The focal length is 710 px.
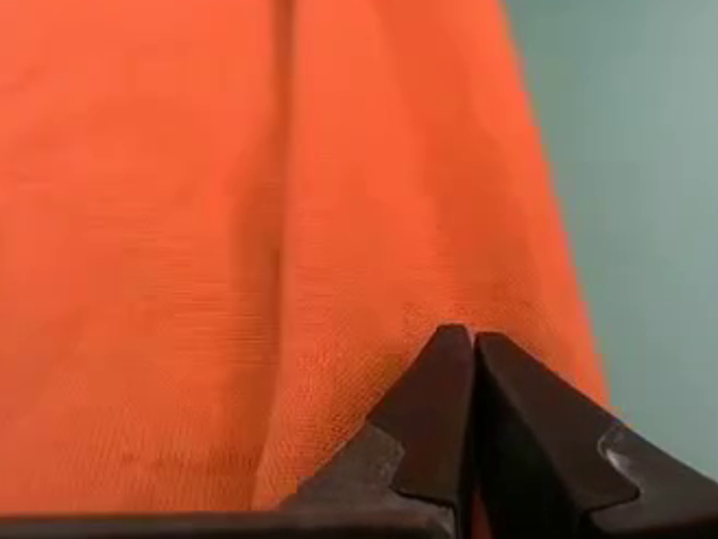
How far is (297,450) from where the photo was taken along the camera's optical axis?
10.6cm

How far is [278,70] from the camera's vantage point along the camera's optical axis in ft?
0.486

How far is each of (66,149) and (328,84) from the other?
0.172 ft

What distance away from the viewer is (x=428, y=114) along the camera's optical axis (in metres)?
0.135

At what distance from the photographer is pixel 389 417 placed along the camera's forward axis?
0.078 metres

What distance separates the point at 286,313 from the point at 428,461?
0.056 metres

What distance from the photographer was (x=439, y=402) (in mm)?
81

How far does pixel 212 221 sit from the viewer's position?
13.2cm

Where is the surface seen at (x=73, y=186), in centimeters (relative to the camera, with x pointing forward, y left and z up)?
(13.6, 5.4, 1.6)

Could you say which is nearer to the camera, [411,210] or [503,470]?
[503,470]

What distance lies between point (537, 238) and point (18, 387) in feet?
0.291

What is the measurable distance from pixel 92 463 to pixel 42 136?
2.62 inches

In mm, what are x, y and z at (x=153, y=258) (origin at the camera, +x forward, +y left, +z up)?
(129, 36, 2)

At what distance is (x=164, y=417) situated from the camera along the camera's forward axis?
115 millimetres

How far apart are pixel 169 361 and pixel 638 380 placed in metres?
0.081

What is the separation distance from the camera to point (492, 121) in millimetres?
131

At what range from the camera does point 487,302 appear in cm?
11.5

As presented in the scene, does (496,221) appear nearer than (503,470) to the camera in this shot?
No

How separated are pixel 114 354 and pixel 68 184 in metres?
0.037

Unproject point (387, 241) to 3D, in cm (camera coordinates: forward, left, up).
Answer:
(12.2, -0.5, 0.5)
